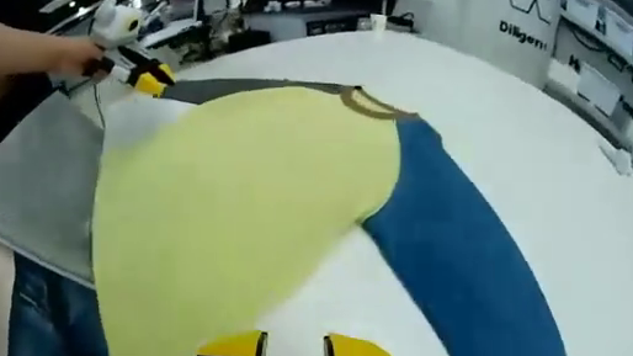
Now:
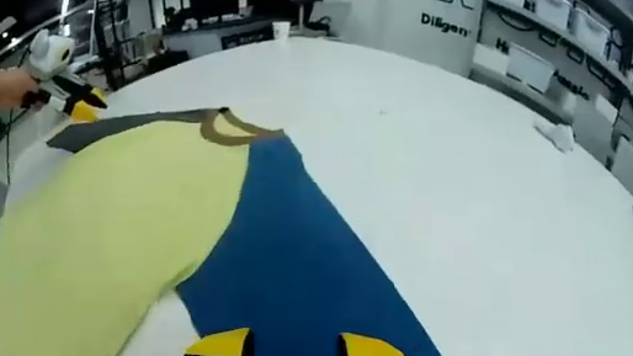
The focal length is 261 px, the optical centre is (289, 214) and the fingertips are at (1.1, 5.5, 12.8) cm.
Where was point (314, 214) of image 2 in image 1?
[460, 190]
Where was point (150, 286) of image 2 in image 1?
[334, 222]
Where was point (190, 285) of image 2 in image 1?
[377, 224]
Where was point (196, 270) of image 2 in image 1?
[377, 212]
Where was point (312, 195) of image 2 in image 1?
[456, 173]
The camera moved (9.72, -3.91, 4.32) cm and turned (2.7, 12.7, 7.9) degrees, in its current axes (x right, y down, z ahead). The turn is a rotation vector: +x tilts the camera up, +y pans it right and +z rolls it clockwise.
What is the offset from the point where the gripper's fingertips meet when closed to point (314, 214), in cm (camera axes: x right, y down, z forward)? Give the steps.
Match in image 1: (460, 190)
Lens distortion: too large to triangulate
Estimated depth: about 22.1 cm
Right of the camera = (x - centre x) * depth / focal length = (314 - 289) * 22.1 / 261 = 2.1 cm
Down from the camera = (y - centre y) * depth / focal length = (214 - 214) * 22.1 / 261 = 0.0 cm
Offset = (right, down, depth) - fingertips = (2.1, 0.0, 22.1) - (1.1, 5.5, 12.8) = (1.0, -5.5, 9.3) cm
Between the fingers? no
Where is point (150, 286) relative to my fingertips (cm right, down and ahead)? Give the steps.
Match in image 1: (334, 222)
Lens distortion: too large to triangulate
Estimated depth: about 17.5 cm
Right of the camera: about -10.7 cm
Down from the camera: about 5.6 cm
Offset = (right, down, depth) - fingertips = (-10.7, 5.6, 17.5) - (1.1, 5.5, 12.8) = (-11.8, 0.1, 4.7) cm
Between the fingers? no
